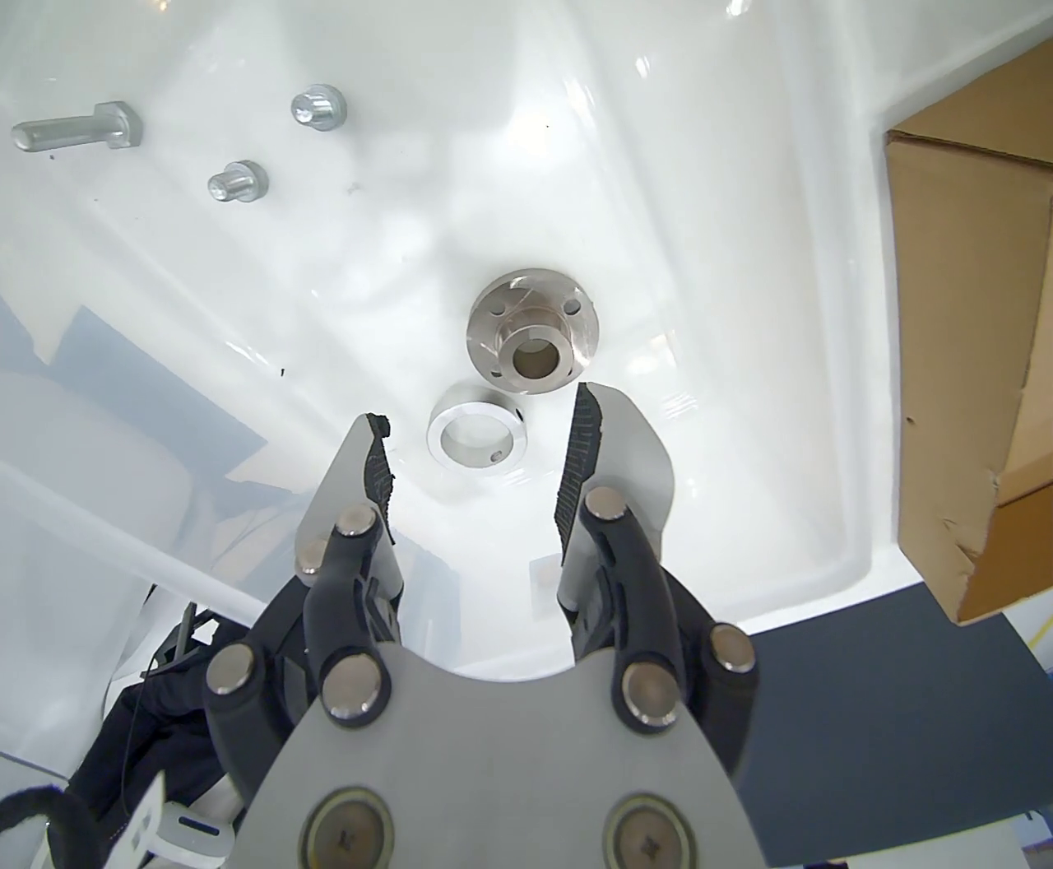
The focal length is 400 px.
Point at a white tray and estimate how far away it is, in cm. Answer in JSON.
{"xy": [741, 245], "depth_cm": 14.9}
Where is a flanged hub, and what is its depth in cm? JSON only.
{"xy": [532, 332], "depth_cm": 15.0}
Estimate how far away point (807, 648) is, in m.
0.408
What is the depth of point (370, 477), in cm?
10.6
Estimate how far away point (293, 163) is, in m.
0.132
